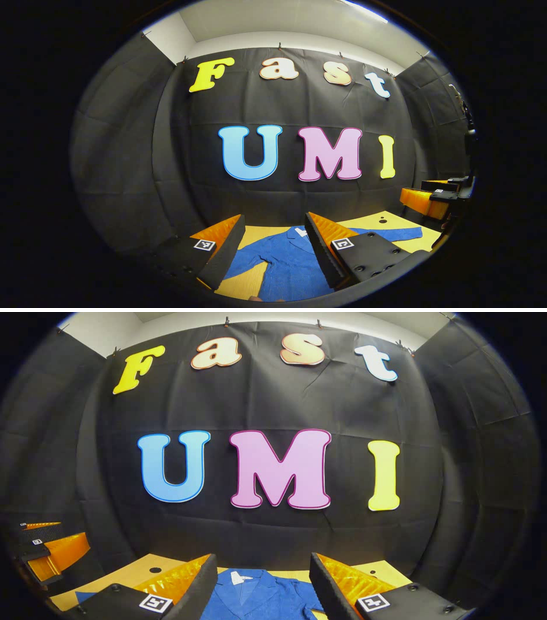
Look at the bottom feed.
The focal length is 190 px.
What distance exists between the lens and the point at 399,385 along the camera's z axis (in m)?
0.721

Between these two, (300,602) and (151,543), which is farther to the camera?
(151,543)

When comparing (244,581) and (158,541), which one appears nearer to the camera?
(244,581)

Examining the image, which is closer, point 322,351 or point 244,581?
point 244,581

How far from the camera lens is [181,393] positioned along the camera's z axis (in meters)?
0.699

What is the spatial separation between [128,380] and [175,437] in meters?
0.538

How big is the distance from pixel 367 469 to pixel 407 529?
389mm

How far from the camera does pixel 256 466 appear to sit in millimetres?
657

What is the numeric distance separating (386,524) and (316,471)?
40.3 cm

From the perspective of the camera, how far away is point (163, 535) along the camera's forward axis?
2.195ft

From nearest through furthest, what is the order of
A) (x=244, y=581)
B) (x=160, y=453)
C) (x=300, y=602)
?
(x=300, y=602), (x=244, y=581), (x=160, y=453)

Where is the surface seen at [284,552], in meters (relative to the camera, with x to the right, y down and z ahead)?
(0.046, 0.383, 0.660)

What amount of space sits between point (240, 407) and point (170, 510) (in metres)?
0.548

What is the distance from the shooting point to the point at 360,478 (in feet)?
2.133

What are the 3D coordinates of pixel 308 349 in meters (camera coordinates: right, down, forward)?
(0.177, -0.645, 0.736)

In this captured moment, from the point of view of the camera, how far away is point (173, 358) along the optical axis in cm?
71.1

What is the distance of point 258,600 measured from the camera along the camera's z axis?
0.433 m

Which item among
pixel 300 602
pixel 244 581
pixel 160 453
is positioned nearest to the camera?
pixel 300 602

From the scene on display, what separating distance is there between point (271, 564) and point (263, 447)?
530 mm

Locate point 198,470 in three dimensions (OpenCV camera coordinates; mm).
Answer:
(-281, 16, 662)

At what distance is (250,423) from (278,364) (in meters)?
0.353

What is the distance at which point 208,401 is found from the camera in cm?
69.5

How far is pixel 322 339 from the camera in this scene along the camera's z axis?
0.744 meters
